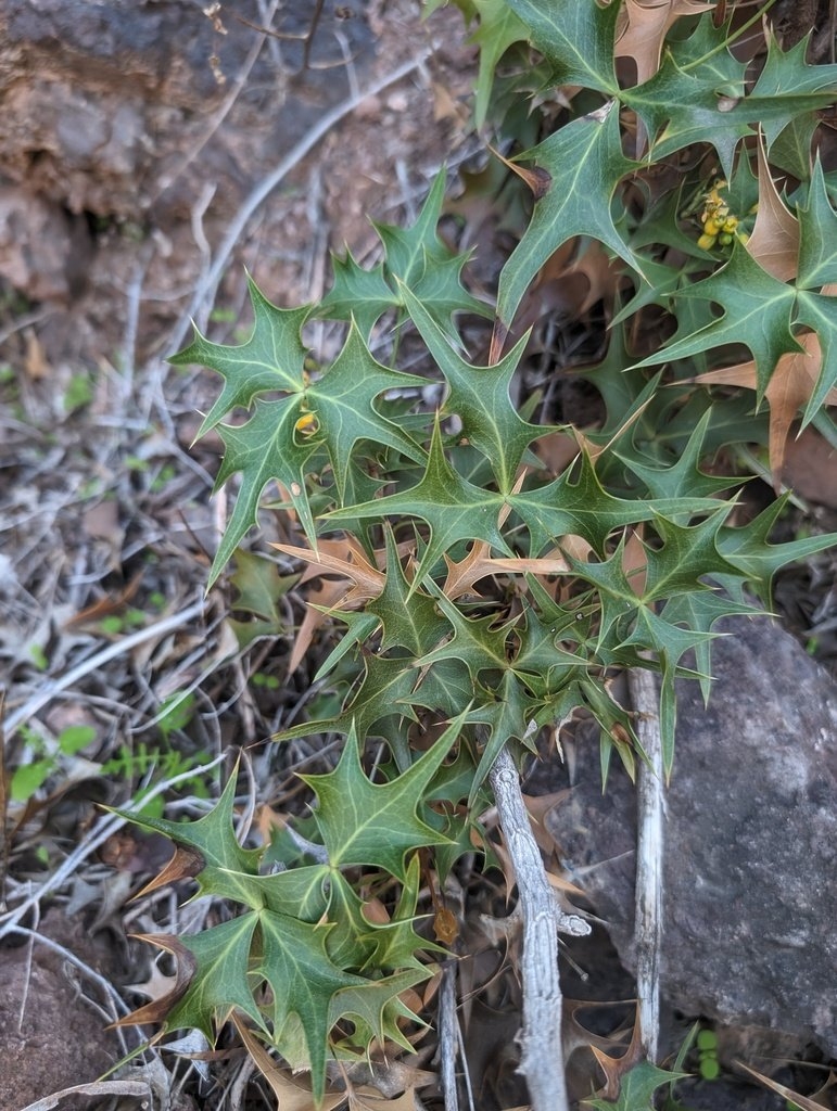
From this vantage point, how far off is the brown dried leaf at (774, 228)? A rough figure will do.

Roughly 17 inches.

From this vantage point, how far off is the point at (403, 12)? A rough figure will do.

Roughly 25 inches.

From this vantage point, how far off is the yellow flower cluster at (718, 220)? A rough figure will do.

Roughly 18 inches.

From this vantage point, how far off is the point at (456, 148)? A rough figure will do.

Roughly 24 inches.

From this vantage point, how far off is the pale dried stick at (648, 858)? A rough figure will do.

Roughly 18 inches.

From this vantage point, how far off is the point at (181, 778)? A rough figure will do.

Roughly 22 inches.

